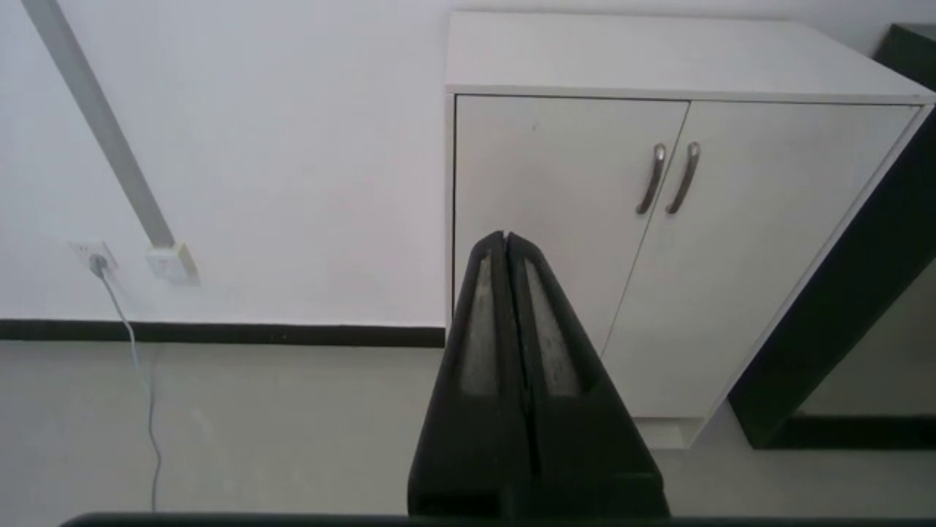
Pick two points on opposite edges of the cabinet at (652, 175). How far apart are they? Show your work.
True size ≈ 57.5 cm
Endpoints: (450, 38), (805, 279)
Size in pixels = √((805 - 450)² + (279 - 38)²) = 429 px
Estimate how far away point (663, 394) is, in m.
0.86
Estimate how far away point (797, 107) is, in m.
0.49
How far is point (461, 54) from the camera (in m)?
0.53
